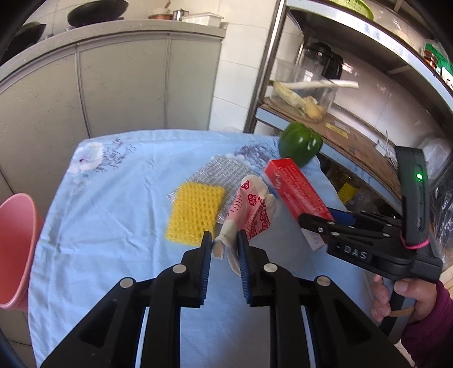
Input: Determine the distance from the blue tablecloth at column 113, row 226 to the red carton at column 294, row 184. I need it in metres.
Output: Roughly 0.242 m in a straight line.
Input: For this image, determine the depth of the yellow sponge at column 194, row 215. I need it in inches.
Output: Looks like 7.8 in.
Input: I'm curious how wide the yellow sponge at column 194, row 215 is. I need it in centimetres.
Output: 5.5 cm, roughly.
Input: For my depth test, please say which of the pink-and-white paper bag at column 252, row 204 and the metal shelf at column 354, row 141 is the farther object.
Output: Looks like the metal shelf.
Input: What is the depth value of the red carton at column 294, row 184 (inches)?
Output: It's roughly 8.7 in from the lens.
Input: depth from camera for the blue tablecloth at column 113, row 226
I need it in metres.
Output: 0.185 m from the camera.
